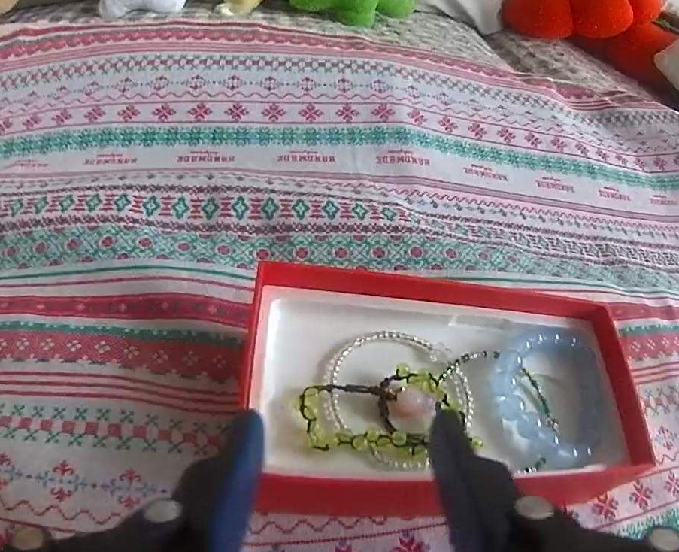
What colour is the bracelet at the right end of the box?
Light blue
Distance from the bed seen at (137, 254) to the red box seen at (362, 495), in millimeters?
165
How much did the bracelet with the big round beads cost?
Can't tell from the photo
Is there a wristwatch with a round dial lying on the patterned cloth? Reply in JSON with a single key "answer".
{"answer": "no"}
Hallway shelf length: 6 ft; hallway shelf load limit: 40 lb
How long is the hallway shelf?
6 ft
